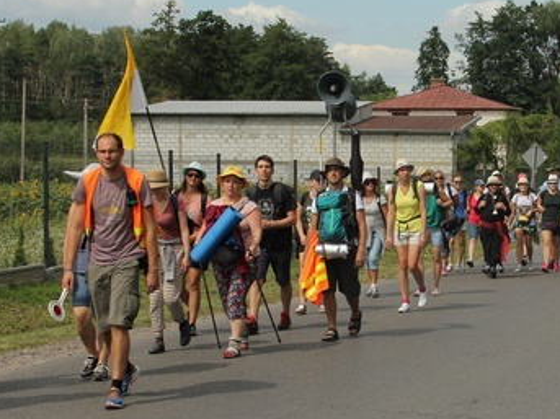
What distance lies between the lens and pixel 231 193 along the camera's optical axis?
13071 millimetres

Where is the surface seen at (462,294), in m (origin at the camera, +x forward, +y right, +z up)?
(19.28, 2.61, -1.21)

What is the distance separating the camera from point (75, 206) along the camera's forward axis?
10.3m

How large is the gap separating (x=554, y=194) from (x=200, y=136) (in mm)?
44413

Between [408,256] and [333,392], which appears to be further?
[408,256]

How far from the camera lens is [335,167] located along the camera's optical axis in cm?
1368

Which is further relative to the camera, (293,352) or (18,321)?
(18,321)

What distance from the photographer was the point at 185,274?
14073 mm

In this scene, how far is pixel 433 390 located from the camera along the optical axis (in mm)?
10084

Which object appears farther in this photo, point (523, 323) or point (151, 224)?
point (523, 323)

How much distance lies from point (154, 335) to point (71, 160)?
32713mm

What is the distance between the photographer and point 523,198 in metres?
24.9

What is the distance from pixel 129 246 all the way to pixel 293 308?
7.50 meters

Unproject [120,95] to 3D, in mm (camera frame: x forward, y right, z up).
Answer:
(15087, -1736, 1243)

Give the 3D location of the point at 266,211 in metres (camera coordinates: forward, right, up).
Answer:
(14.13, -0.13, -0.02)

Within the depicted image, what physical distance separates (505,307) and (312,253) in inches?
154

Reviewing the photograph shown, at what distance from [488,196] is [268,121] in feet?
145

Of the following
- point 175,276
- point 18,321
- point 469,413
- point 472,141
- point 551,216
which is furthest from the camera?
point 472,141

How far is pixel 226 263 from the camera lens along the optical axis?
41.0 ft

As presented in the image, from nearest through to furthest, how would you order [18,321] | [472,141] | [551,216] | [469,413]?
1. [469,413]
2. [18,321]
3. [551,216]
4. [472,141]

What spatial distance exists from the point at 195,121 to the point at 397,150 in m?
10.3

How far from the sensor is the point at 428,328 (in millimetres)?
14505

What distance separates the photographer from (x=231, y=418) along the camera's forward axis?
903 centimetres
